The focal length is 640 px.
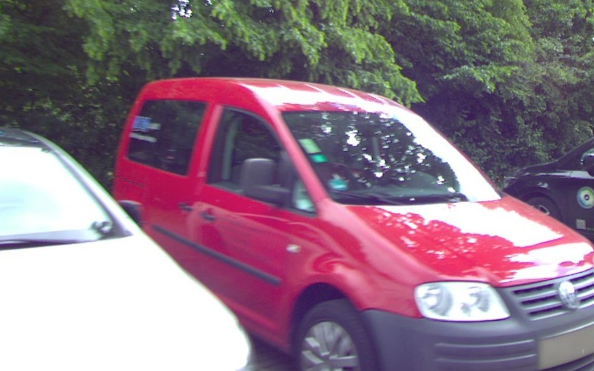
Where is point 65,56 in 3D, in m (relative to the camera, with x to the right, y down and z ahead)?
(-3.98, -2.17, 11.48)

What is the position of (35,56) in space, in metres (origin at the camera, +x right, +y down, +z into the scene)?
(-4.75, -2.32, 12.23)

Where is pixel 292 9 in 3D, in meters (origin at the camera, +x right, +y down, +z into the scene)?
(-0.05, -2.59, 9.72)

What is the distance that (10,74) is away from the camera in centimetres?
1055

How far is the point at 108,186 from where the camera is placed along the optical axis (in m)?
3.29

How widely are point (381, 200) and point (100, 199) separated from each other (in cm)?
139

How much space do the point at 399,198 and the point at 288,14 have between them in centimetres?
677

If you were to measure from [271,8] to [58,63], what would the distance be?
12.0ft

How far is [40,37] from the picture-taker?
1068 centimetres

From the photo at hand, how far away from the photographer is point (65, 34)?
11433 millimetres

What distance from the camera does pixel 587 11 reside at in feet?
62.2

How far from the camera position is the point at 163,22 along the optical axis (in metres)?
9.76

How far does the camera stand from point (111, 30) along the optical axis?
381 inches

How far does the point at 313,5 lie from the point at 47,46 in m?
5.67

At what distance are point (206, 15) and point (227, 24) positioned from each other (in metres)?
0.39

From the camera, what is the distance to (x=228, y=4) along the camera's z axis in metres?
9.45

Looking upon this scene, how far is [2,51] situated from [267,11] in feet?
12.6

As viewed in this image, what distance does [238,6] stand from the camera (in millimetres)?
9719
